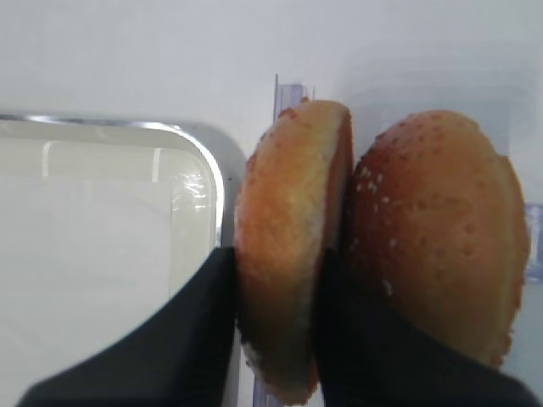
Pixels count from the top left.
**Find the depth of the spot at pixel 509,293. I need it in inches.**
It's roughly 3.7in from the lens.

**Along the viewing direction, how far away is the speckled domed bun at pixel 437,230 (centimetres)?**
Estimated at 9.8cm.

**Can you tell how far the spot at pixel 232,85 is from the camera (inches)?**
7.7in, roughly.

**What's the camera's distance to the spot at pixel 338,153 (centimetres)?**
Around 10.6cm.

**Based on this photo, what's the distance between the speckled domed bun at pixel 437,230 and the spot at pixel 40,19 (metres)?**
Straight line: 0.207m.

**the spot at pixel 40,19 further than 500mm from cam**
no

